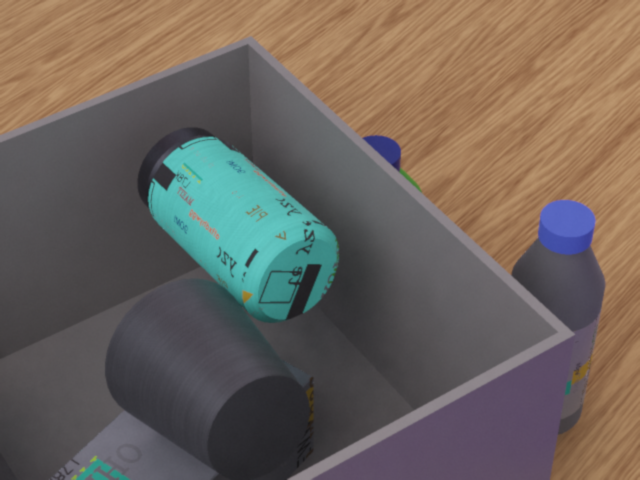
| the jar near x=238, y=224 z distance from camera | 0.807 meters |
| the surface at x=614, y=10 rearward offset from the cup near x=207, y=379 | 0.494 meters |
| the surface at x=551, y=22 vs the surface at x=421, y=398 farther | the surface at x=551, y=22 |
